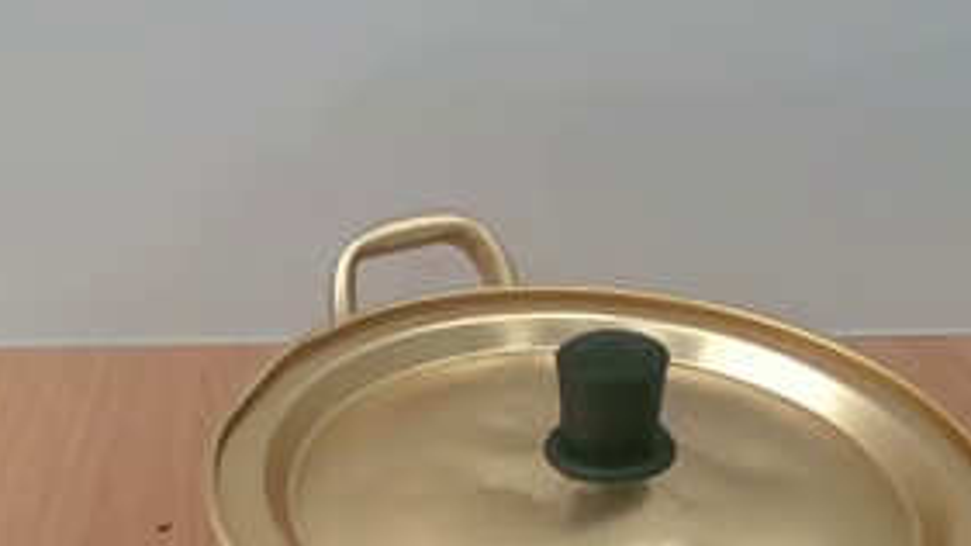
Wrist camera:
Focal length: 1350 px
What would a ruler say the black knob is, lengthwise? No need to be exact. 3 centimeters.
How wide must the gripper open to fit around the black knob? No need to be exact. 2 centimeters.
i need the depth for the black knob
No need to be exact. 28 centimeters.
